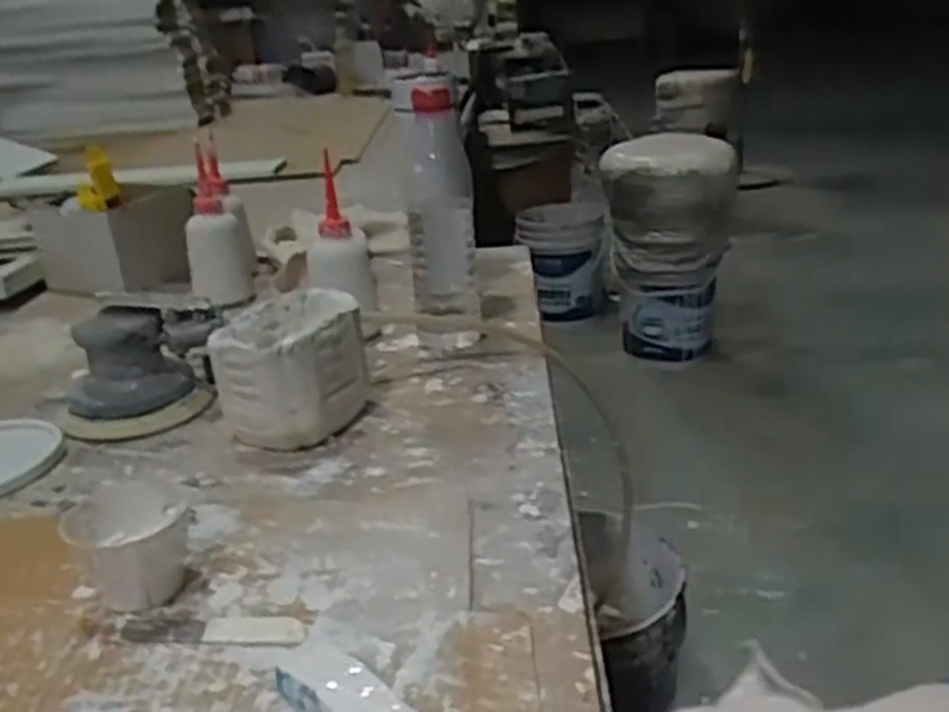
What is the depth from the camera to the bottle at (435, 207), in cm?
77.5
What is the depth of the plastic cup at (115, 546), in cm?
48.8
